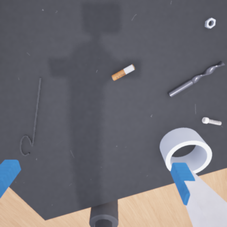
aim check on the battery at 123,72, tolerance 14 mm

nope

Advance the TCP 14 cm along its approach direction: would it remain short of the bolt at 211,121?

yep

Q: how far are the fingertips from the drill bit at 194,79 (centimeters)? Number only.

27.8

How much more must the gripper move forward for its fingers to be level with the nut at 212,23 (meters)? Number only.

0.231

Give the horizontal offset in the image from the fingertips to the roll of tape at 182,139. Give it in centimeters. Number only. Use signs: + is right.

14.6

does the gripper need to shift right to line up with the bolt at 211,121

yep

